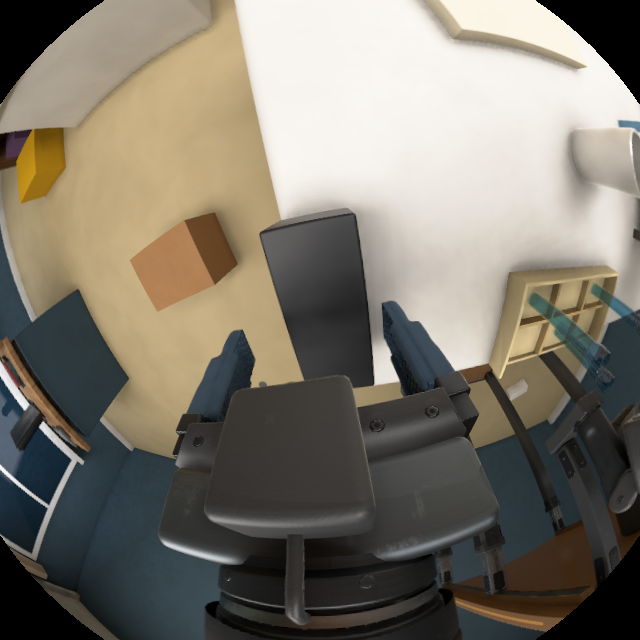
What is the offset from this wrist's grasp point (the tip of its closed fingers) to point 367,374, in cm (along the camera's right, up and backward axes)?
(4.0, -3.2, -1.3)

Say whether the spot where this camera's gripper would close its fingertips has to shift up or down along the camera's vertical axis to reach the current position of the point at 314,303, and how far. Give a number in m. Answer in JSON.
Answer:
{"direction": "up", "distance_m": 0.019}

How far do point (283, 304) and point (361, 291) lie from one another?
0.159 ft

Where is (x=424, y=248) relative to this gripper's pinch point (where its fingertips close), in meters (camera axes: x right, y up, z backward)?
(0.090, 0.068, -0.014)

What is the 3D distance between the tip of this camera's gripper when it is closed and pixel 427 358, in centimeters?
8.2

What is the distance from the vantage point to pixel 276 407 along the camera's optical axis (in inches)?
1.94

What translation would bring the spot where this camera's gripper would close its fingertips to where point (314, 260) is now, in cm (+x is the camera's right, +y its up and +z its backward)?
(0.1, 4.2, 3.0)

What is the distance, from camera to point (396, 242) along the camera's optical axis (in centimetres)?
17.2

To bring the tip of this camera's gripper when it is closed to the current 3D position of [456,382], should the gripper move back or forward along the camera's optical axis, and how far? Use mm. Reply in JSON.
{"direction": "back", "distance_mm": 80}

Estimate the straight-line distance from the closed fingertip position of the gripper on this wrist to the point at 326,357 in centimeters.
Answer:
2.0

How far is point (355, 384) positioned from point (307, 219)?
0.125 m

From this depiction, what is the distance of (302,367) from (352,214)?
11.1 cm

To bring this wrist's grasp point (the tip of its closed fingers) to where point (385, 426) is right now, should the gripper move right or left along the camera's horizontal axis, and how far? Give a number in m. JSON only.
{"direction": "right", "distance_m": 0.023}

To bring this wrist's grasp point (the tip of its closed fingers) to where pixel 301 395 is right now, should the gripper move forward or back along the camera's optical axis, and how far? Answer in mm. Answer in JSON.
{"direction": "back", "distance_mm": 107}

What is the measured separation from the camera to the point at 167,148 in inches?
26.63

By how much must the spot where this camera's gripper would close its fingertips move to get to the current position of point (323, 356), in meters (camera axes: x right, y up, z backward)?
(0.006, -0.017, -0.005)

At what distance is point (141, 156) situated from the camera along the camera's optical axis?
0.676m

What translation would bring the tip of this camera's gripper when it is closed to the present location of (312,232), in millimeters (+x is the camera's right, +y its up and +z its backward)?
(0, 56, 38)

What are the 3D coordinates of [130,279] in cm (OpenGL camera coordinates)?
(-109.6, 23.4, -101.7)

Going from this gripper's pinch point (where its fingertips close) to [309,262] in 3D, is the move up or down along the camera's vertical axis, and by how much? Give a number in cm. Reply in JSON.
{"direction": "up", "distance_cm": 4.1}
